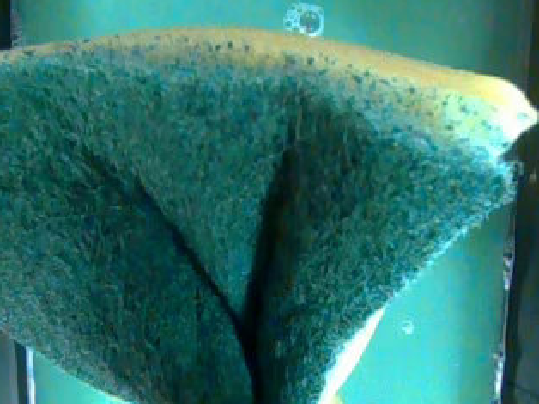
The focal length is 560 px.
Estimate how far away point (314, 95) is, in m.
0.063
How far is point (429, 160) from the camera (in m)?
0.061
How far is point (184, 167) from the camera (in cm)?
6.6
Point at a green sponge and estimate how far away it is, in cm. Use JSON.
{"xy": [199, 186], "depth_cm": 6.6}
